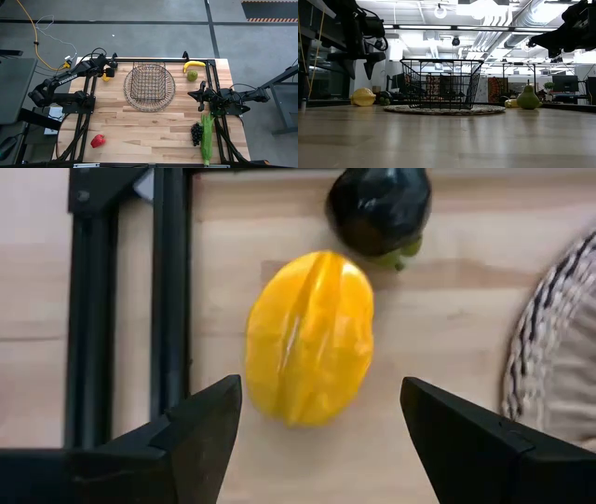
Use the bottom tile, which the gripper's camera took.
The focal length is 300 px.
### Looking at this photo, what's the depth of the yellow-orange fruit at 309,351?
Approx. 6.4 inches.

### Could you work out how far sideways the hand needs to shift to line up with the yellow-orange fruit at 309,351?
0.2 inches to the left.

